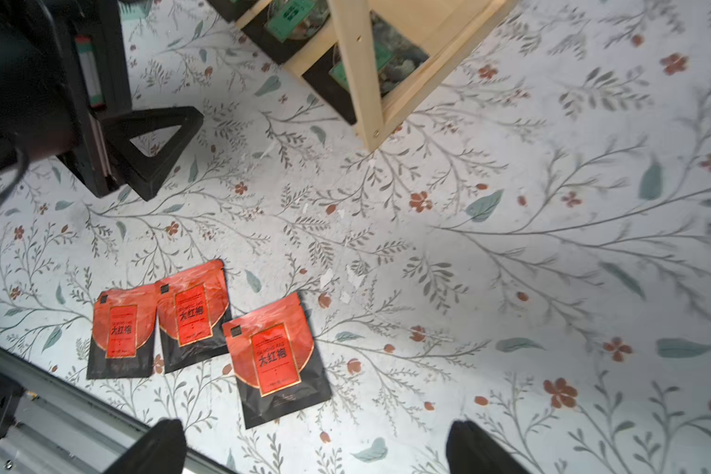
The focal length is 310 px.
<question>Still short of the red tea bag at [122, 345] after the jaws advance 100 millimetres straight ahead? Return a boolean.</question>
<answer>true</answer>
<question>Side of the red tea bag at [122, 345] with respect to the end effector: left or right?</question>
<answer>left</answer>
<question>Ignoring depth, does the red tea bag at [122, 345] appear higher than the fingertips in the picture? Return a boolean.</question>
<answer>true</answer>
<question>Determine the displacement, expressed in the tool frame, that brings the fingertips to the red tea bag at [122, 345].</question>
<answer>206 millimetres left; 135 millimetres down; 190 millimetres forward</answer>
